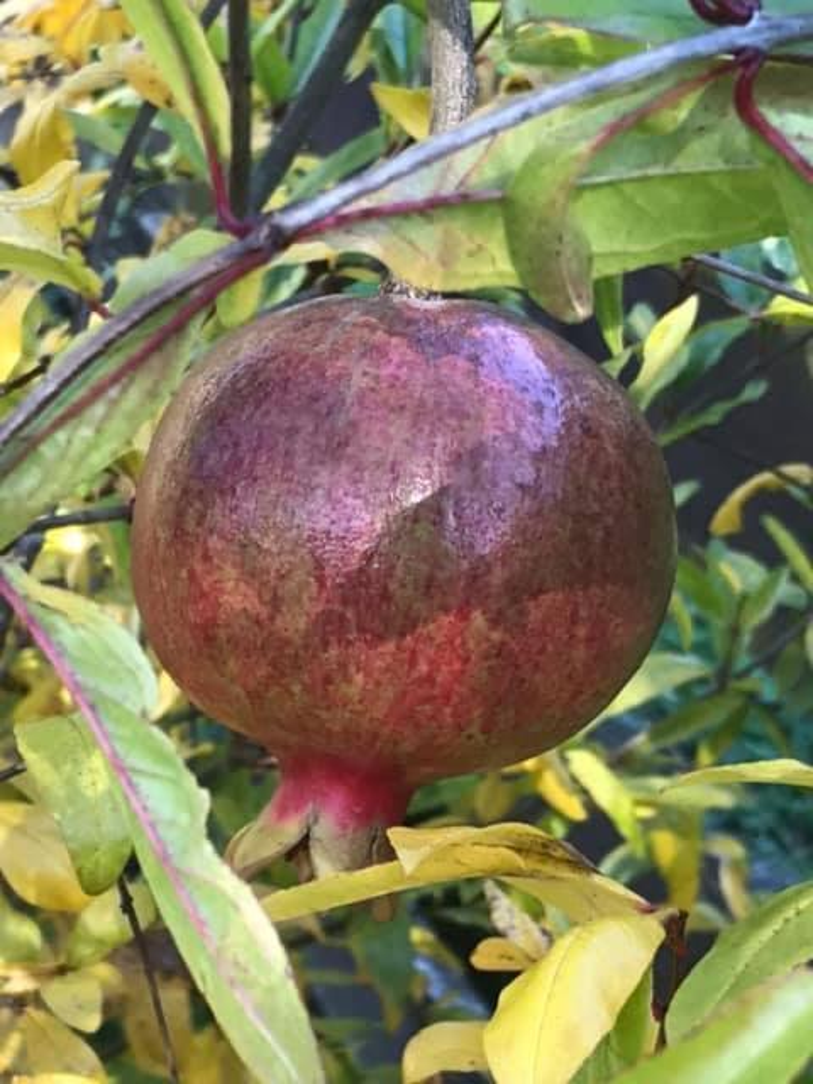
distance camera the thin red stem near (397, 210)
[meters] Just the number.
0.30
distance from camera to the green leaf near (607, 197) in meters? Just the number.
0.32
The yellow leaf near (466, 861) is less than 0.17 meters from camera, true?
No.
